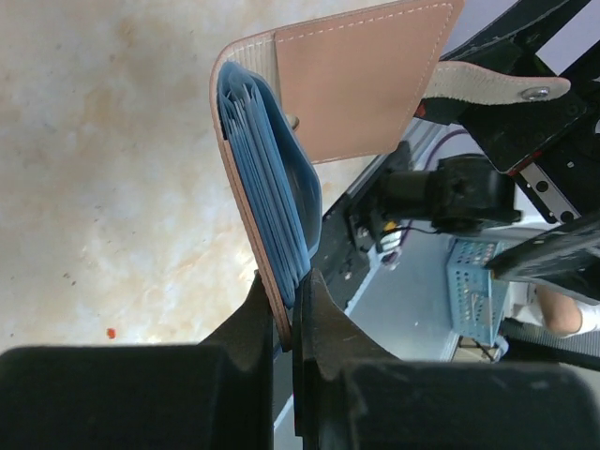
As for the surface at (374, 96) and the surface at (226, 278), the farther away is the surface at (226, 278).
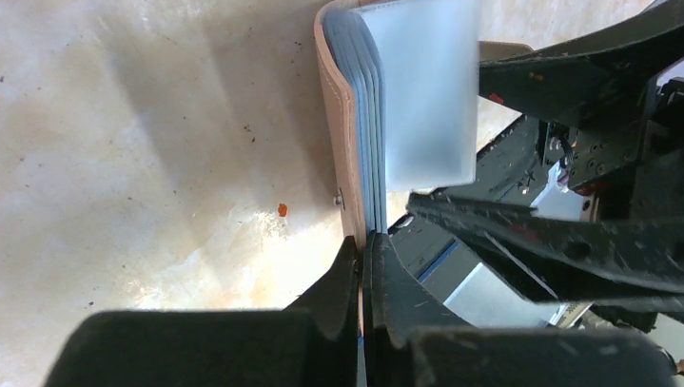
As for the surface at (410, 156) and the surface at (360, 148), the farther away is the surface at (410, 156).
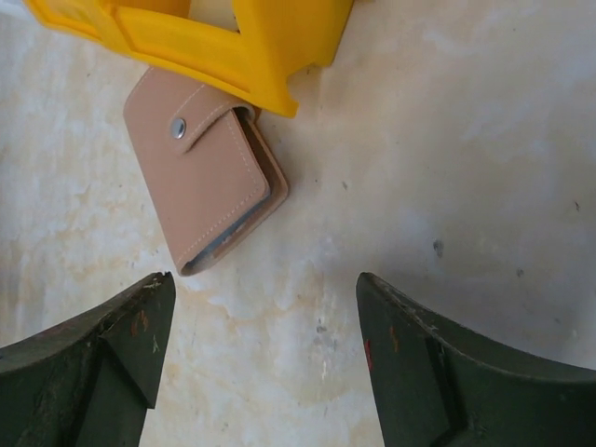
As for the surface at (199, 262) and the surface at (102, 313), the farther away is the surface at (199, 262).
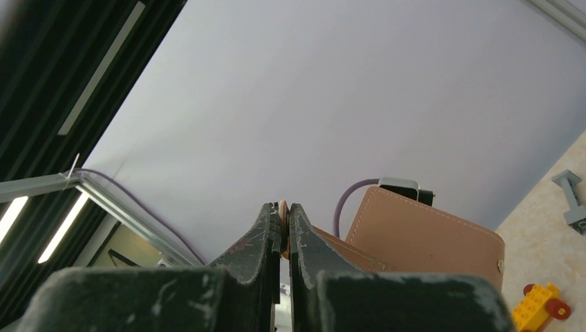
As for the surface at (158, 31) and the surface at (359, 155), the farther away is the surface at (158, 31).
